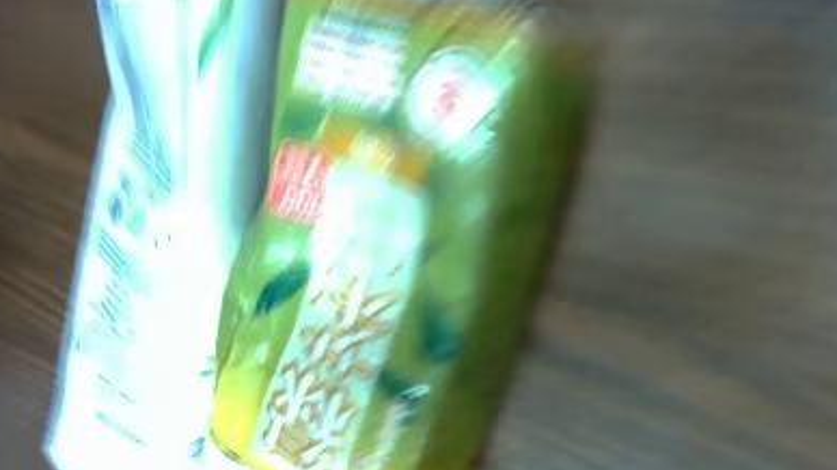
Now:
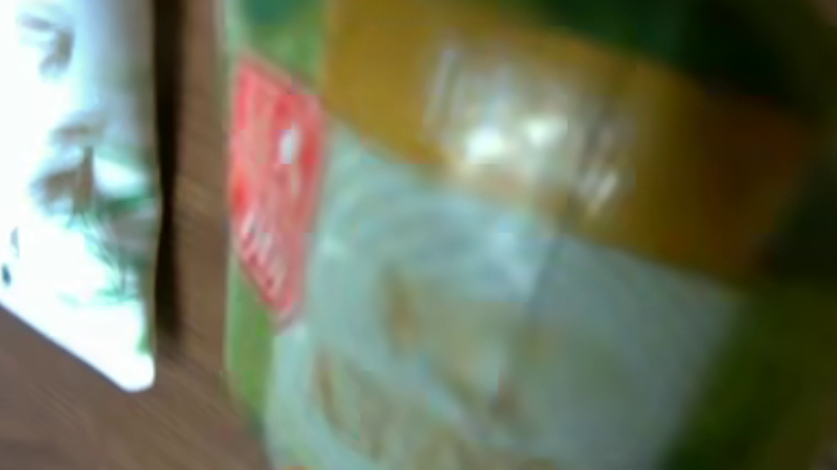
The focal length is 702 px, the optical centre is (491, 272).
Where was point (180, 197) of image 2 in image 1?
hidden
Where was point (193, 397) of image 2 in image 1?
out of view
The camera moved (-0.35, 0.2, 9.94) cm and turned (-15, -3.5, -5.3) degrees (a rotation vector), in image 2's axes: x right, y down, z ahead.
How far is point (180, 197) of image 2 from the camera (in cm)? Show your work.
Same point in image 1: hidden, so can't triangulate
Depth by eye ≈ 12.1 cm
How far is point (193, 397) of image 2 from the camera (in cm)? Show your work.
Same point in image 1: out of view, so can't triangulate
Depth by eye ≈ 14.2 cm
